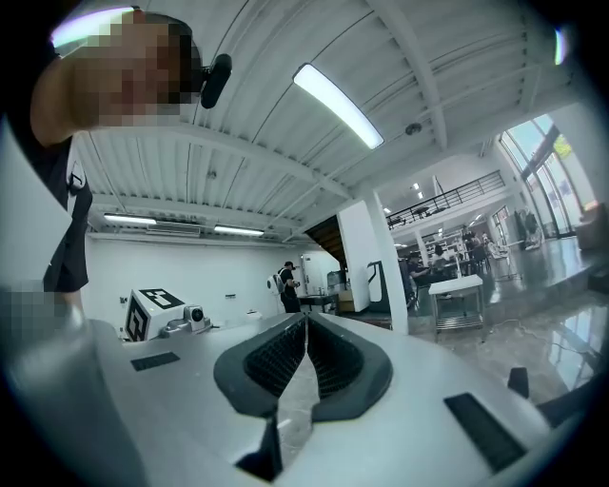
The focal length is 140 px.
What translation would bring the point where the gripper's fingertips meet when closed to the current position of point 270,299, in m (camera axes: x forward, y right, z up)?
(4.119, -1.068, -1.723)

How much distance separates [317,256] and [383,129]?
14.376ft

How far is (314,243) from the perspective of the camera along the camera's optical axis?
5.389 m

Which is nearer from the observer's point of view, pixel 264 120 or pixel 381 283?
pixel 264 120

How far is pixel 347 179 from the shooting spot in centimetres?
243.9

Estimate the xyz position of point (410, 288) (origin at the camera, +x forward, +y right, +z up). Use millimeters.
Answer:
(2838, 2464, -1093)

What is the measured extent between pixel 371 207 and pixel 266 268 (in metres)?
3.457

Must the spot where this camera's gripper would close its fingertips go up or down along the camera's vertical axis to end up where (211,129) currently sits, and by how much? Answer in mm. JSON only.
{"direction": "up", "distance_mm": 1279}

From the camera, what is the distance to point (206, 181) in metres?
1.890

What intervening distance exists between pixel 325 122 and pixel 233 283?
413.0 centimetres

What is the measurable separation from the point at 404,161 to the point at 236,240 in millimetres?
4464

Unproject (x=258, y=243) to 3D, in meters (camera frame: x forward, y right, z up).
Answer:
(4.270, -1.436, -0.029)

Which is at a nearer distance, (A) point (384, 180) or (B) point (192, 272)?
(A) point (384, 180)

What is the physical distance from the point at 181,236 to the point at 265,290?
2.769 meters

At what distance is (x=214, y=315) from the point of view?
315.9cm

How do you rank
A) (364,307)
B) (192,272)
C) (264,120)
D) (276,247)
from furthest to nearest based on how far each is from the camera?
(276,247), (192,272), (364,307), (264,120)

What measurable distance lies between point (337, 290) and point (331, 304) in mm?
465

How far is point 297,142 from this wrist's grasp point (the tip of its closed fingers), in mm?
1974

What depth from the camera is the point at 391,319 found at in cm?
202.5

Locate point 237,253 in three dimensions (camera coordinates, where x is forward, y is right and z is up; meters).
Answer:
(3.991, -1.999, -0.336)

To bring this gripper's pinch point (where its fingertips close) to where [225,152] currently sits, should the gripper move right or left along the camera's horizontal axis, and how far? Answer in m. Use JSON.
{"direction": "left", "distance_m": 1.011}

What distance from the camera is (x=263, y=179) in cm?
214.5

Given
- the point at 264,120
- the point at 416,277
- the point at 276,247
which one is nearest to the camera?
the point at 264,120

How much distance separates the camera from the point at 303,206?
10.605 feet

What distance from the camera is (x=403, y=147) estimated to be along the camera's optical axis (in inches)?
67.51

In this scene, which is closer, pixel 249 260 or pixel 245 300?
pixel 245 300

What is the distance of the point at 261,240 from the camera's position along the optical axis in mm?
4466
